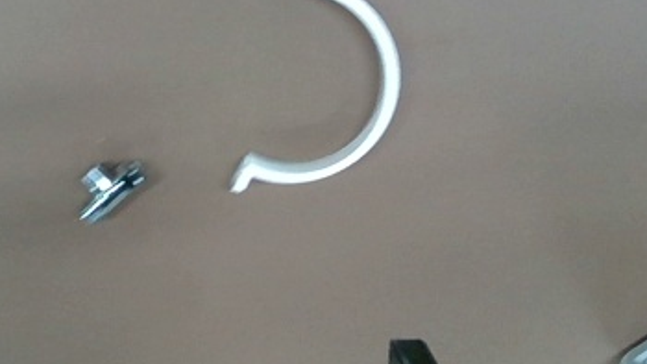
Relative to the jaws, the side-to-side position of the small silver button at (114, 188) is 82 millimeters to the left.
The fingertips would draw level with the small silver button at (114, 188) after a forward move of 409 millimeters.
